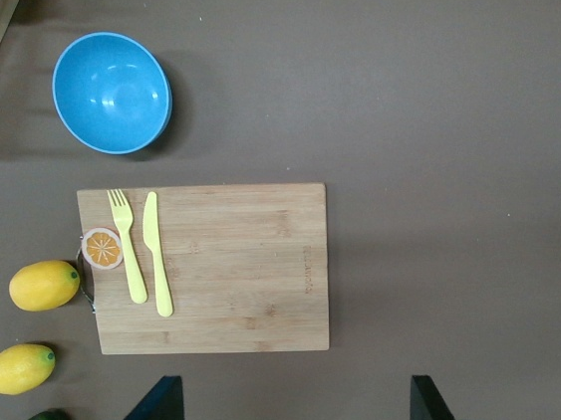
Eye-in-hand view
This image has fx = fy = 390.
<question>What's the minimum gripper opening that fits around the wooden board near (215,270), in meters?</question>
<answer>0.239 m.</answer>
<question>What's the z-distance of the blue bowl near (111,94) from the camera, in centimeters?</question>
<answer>48.6 cm.</answer>
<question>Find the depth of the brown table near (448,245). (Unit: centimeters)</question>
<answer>54.0 cm.</answer>
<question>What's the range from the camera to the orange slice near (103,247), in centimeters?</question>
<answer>52.2 cm.</answer>
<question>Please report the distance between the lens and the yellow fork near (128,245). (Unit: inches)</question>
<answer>20.5 in.</answer>
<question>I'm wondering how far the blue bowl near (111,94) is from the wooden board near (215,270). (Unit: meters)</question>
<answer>0.262 m.</answer>
